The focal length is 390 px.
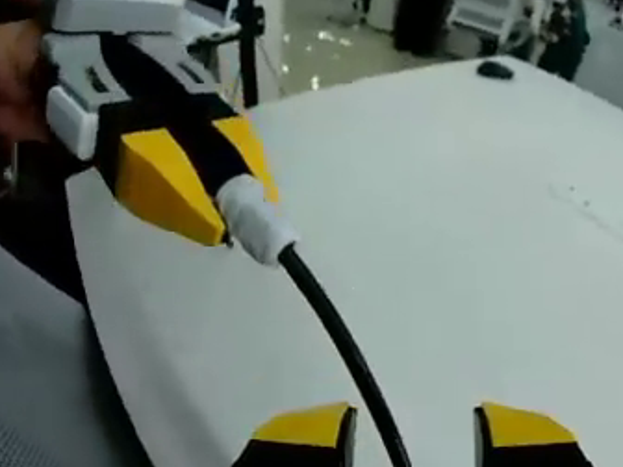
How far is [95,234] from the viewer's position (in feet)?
1.406

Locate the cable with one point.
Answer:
(369, 384)

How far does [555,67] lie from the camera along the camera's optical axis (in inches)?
76.83

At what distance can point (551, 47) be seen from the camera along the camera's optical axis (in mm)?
1945

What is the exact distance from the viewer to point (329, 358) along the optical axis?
0.314 m

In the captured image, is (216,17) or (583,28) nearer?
(216,17)

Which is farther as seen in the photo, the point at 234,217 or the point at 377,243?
the point at 377,243

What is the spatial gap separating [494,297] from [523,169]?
276 millimetres

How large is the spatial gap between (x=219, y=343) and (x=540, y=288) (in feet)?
1.052

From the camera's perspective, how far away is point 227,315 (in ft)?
1.143

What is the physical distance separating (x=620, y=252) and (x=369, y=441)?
0.393m

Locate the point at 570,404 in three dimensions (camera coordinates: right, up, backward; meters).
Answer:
(0.209, -0.152, -0.257)

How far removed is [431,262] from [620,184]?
42.0 centimetres

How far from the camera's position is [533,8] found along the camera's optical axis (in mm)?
2385

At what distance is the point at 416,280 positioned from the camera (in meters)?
0.373

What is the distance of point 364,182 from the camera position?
495mm

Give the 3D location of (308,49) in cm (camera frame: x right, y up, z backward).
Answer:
(-8.7, 168.5, -335.0)

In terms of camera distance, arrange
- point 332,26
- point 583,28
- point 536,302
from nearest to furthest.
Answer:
1. point 536,302
2. point 583,28
3. point 332,26
